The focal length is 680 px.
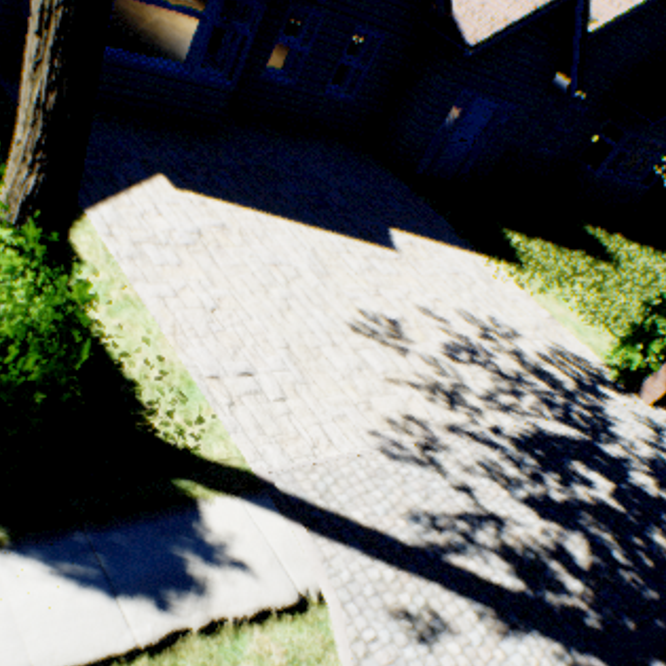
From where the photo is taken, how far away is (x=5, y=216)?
16.9 ft

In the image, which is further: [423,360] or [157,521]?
[423,360]

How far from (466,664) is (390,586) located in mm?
1018

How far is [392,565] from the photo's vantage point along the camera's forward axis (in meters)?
7.08

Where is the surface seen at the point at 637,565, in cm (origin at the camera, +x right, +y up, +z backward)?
(398, -316, -939)

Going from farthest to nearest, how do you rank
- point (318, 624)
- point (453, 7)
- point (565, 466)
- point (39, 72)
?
point (453, 7) → point (565, 466) → point (318, 624) → point (39, 72)

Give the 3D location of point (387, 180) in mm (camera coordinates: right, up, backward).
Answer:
(1209, 3668, -18143)

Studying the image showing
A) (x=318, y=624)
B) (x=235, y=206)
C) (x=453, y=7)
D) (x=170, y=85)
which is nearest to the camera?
(x=318, y=624)

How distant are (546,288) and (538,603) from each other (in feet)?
34.6

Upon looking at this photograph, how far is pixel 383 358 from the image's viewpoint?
10735 mm

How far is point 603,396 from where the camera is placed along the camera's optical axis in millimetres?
13635

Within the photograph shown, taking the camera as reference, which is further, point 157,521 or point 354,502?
point 354,502

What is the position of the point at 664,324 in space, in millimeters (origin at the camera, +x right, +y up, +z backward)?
(5982, 12, -13784)

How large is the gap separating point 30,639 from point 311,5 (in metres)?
14.9

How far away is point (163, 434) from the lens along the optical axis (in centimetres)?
702

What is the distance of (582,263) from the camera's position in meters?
20.2

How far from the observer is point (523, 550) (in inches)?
331

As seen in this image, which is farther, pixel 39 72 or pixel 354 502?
pixel 354 502

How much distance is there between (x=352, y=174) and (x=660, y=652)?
1222 cm

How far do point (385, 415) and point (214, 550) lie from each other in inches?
157

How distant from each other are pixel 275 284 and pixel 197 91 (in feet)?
18.0

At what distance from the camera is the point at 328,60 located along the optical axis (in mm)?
17241

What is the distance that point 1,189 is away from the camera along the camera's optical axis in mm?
5614
